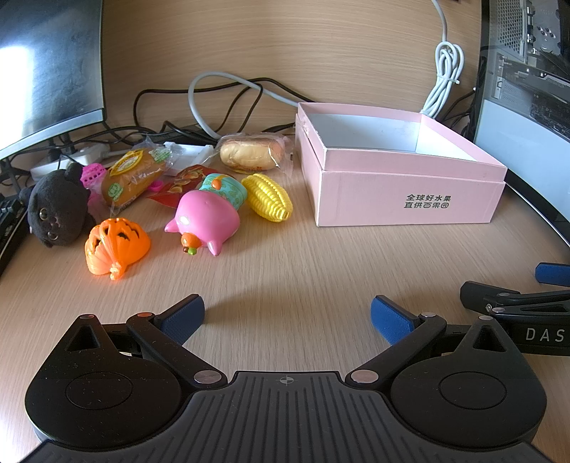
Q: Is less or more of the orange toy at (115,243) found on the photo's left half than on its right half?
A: more
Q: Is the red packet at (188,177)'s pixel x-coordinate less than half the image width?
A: yes
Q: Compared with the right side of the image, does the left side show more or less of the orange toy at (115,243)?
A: more
